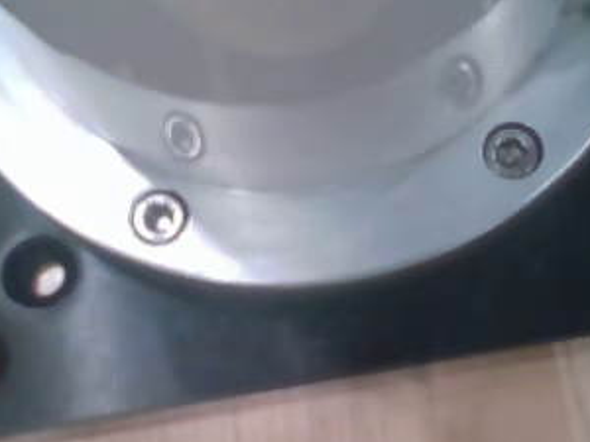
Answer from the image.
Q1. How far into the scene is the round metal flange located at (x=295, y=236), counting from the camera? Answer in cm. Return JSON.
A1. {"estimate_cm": 17.8}

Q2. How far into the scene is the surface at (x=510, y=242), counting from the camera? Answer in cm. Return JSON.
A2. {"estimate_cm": 18.7}

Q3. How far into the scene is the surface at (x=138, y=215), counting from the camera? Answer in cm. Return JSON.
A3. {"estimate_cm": 18.2}

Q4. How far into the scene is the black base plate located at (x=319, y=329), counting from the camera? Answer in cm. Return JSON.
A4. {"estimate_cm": 18.7}

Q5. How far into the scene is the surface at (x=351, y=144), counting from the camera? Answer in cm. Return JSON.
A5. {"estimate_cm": 17.2}

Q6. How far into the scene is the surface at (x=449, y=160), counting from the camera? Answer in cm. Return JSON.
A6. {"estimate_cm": 17.9}

